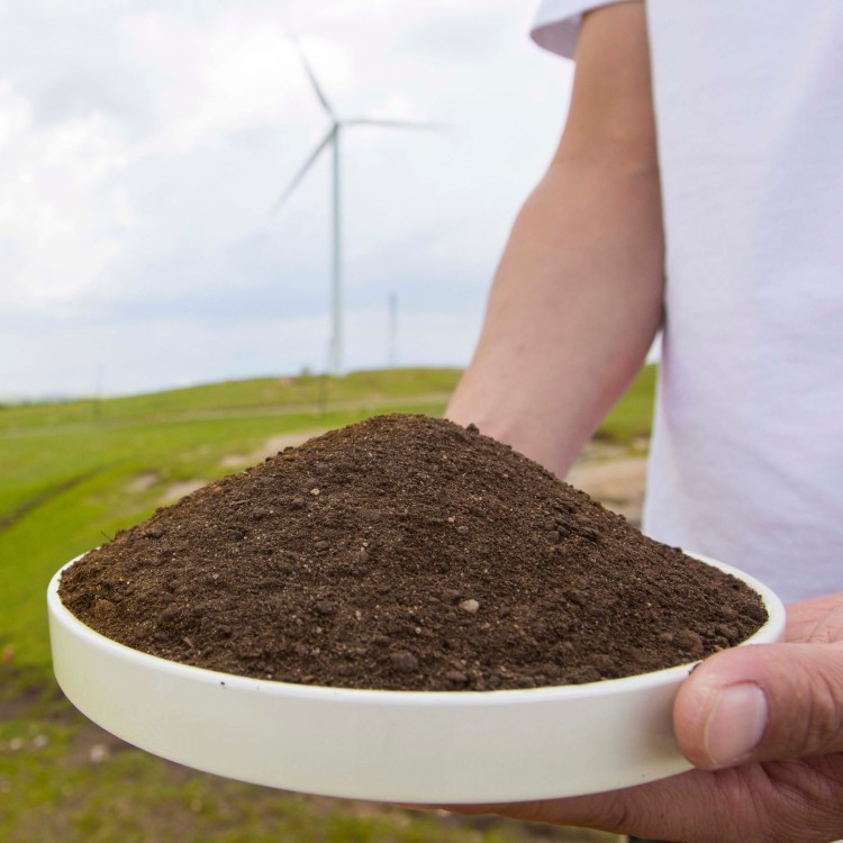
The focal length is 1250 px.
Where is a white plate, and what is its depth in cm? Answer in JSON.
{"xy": [384, 726], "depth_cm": 27.1}
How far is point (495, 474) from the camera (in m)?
0.347
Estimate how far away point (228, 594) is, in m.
0.305
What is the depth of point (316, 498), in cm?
33.3
